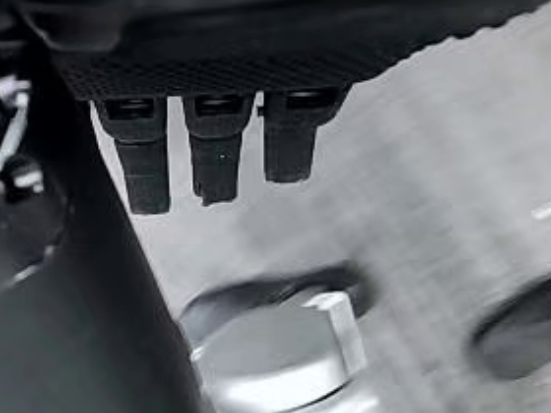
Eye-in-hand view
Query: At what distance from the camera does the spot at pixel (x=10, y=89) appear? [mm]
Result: 59
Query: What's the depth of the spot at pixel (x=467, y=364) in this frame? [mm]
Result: 636
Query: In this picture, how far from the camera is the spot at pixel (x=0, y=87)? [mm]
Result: 58
